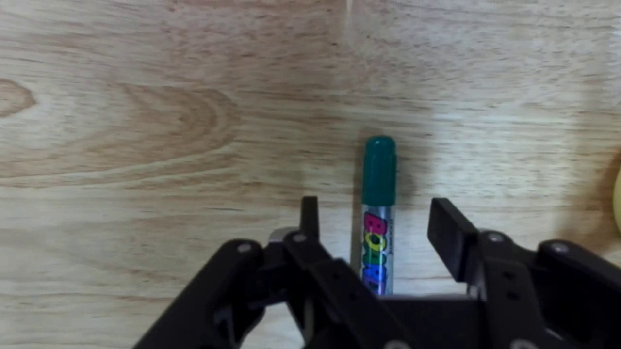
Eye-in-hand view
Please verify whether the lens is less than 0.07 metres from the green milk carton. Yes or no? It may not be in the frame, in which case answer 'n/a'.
n/a
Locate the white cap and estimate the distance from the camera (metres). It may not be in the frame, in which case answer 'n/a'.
n/a
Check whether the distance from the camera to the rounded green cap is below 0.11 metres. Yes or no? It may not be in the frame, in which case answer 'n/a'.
No.
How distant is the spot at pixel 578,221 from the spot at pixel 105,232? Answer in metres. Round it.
Straight-line distance, the spot at pixel 105,232 to the spot at pixel 578,221: 0.26 metres.
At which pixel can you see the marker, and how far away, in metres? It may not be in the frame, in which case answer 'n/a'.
379,213, 0.17 metres
